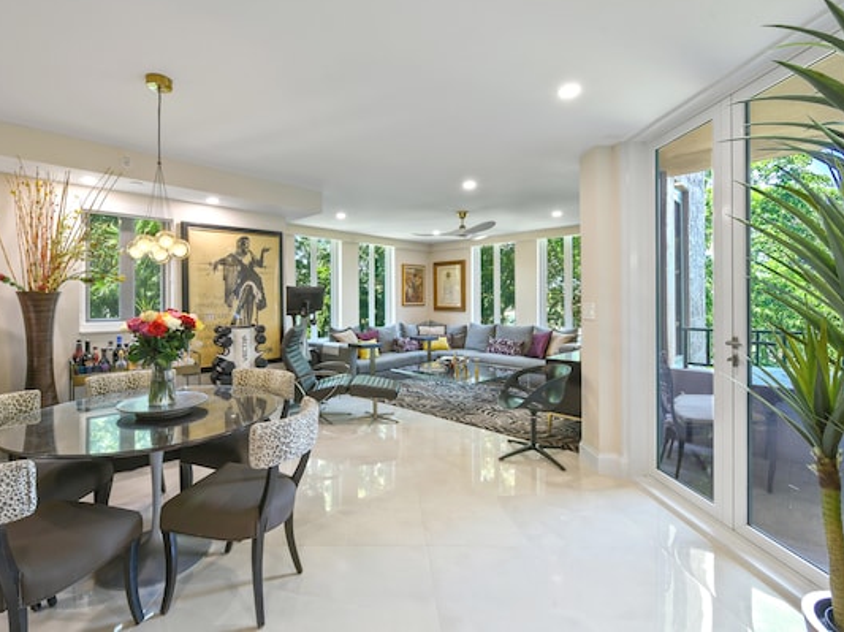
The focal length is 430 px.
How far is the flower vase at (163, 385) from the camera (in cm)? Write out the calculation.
Endpoints: (160, 363), (160, 407)
True size ≈ 22.0 cm
Size in the image = 407 - 363 = 44 px
Distance = focal length · true size / size in the image = 430 · 22.0 / 44 = 215.0 cm
